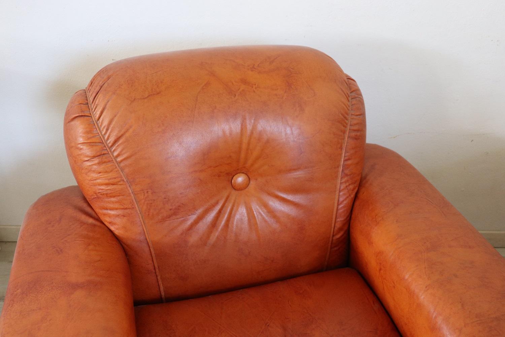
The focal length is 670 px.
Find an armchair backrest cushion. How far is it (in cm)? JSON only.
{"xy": [220, 165], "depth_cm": 145.6}
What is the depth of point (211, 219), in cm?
149.2
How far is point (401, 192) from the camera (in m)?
1.533
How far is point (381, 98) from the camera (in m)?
1.878
